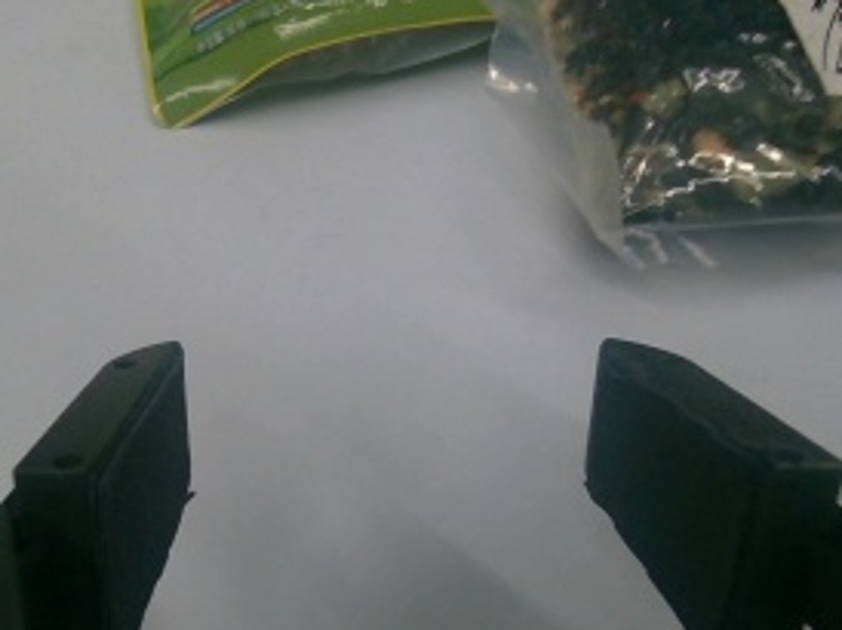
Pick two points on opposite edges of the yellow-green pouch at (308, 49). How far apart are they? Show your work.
Physical size ≈ 11.4 cm
Edge pixels: (142, 49), (462, 49)
Size in the image = 462 − 142 = 320 px
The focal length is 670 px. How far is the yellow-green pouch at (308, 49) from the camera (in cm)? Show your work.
Distance = focal length × physical size ÷ size in the image = 670 × 11.4 ÷ 320 = 23.9 cm
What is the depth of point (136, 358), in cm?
9.5
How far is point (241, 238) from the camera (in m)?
0.187
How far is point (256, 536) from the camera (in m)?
0.133
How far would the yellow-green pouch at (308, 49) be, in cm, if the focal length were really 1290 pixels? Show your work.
Distance = focal length × physical size ÷ size in the image = 1290 × 11.4 ÷ 320 = 46.0 cm
